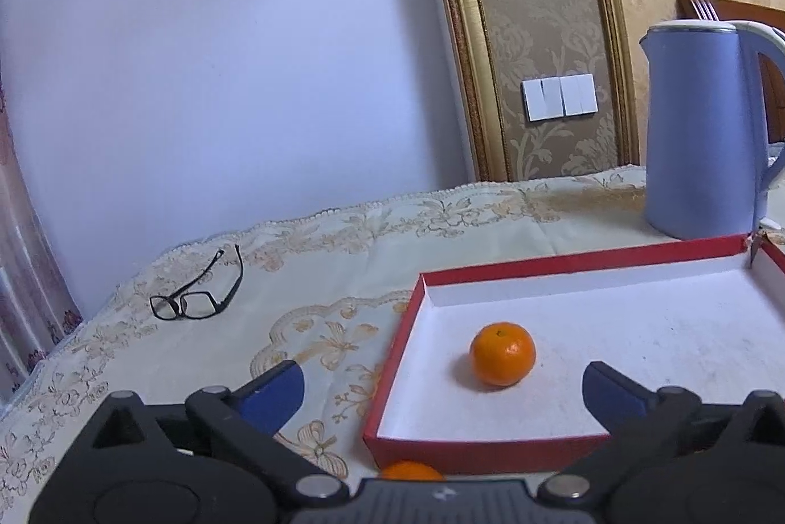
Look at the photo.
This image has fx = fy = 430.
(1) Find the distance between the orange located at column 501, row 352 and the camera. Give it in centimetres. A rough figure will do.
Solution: 26 centimetres.
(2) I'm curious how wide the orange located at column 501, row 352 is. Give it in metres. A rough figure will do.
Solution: 0.04 metres.
